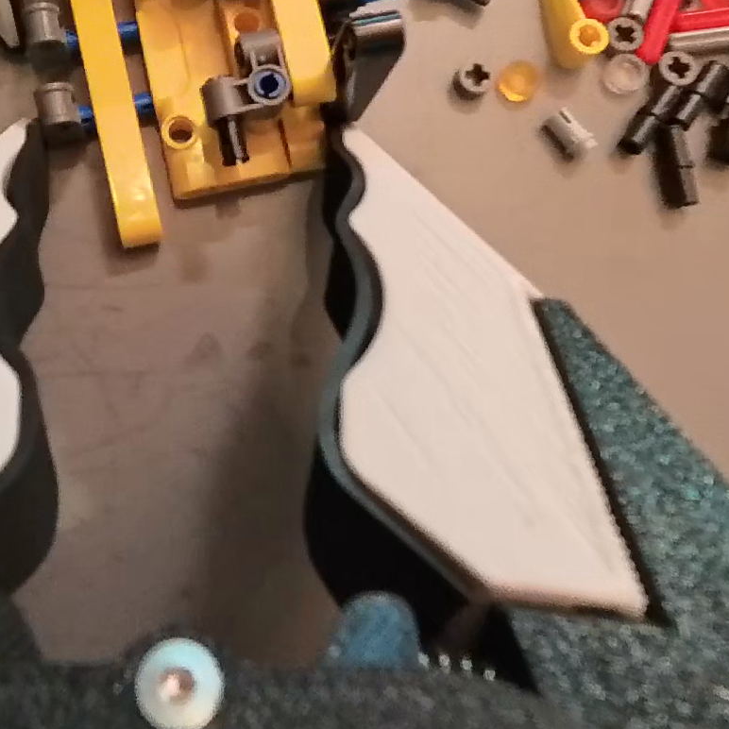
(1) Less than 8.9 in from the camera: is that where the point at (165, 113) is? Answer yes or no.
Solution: yes
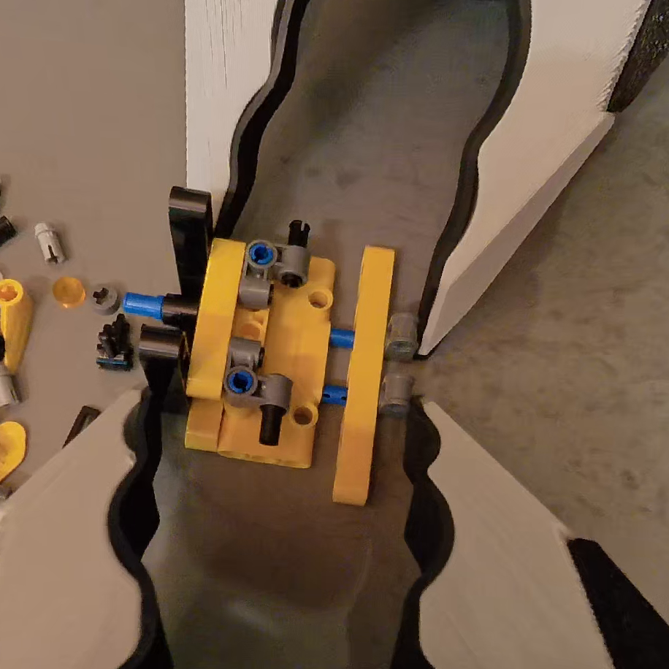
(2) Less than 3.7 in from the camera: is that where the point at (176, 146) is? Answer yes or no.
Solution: no
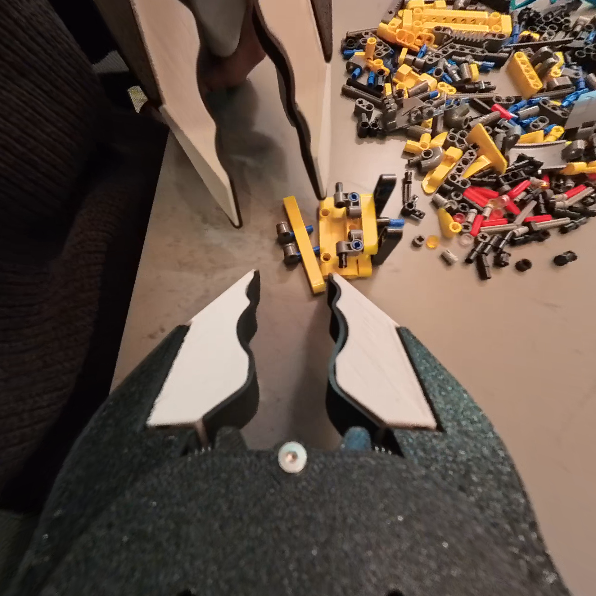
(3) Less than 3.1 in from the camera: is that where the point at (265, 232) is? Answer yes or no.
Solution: no
